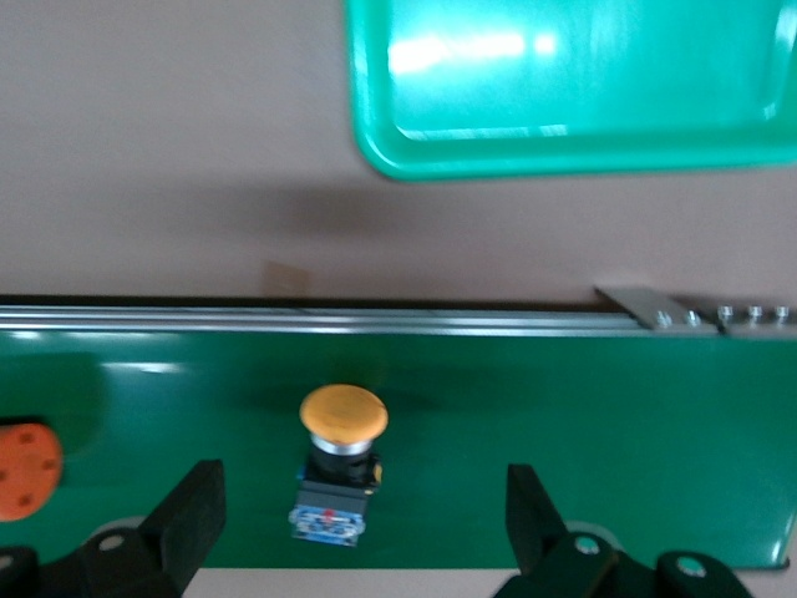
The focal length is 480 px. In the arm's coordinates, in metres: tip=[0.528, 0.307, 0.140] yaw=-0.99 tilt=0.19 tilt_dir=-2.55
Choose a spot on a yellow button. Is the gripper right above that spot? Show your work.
Yellow button: at (344, 414)
Spot straight below the gripper: (377, 373)
Error right in the image ≈ -0.015 m
Error up in the image ≈ -0.012 m
Image right, in the arm's axes = (cos(yaw), sin(yaw)) = (cos(-0.99), sin(-0.99)) = (0.549, -0.836)
Image up, in the arm's axes = (-sin(yaw), cos(yaw)) = (0.836, 0.549)
Move = error right × image right + error up × image up = -0.015 × (0.549, -0.836) + (-0.012) × (0.836, 0.549) = (-0.018, 0.006) m
Goal = tip + move = (0.528, 0.307) + (-0.018, 0.006) = (0.510, 0.313) m
Distance to move = √((-0.018)² + 0.006²) = 0.019 m
Lined up (within 0.02 m)? 0.019 < 0.02, so yes
